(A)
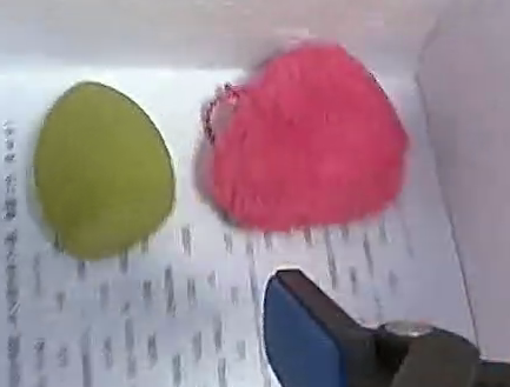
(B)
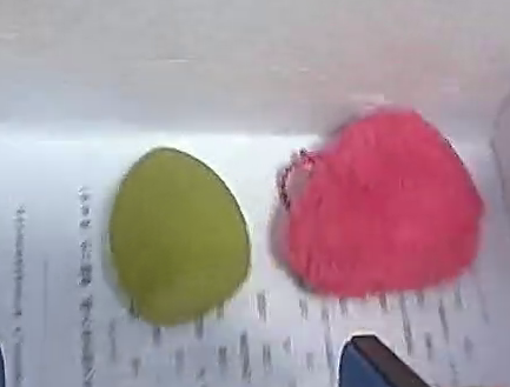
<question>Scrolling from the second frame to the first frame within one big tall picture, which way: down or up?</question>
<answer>Down</answer>
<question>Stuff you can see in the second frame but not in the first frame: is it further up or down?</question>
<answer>Up</answer>
